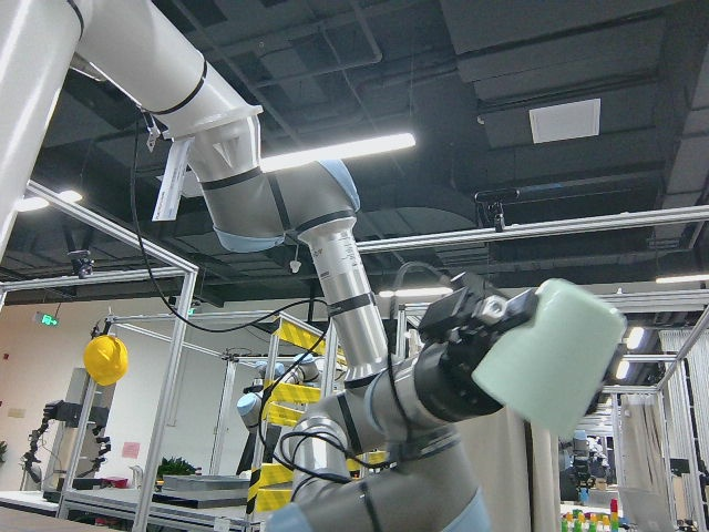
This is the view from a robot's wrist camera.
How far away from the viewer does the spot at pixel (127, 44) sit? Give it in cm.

Close to 68.2 cm.

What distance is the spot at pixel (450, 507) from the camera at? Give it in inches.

19.7 in or so.

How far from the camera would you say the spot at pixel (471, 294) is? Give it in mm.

471 mm or so.

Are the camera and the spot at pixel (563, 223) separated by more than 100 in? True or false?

false

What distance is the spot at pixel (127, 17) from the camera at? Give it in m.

Maybe 0.667 m.

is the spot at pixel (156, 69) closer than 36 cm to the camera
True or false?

false

